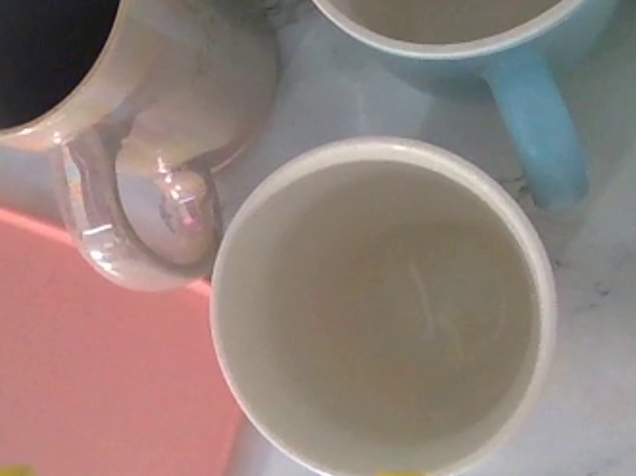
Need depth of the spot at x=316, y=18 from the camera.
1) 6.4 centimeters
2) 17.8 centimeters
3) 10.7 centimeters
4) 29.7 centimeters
4
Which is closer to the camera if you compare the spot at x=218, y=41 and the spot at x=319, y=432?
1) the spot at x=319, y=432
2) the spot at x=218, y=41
1
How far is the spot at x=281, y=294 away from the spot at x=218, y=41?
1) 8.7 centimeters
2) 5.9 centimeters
1
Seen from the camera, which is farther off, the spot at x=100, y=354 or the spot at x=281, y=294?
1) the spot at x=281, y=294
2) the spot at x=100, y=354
2
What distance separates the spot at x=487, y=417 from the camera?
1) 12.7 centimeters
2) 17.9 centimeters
2
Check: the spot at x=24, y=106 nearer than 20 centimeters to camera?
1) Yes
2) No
2
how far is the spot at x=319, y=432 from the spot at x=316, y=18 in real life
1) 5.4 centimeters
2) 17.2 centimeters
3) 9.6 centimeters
2
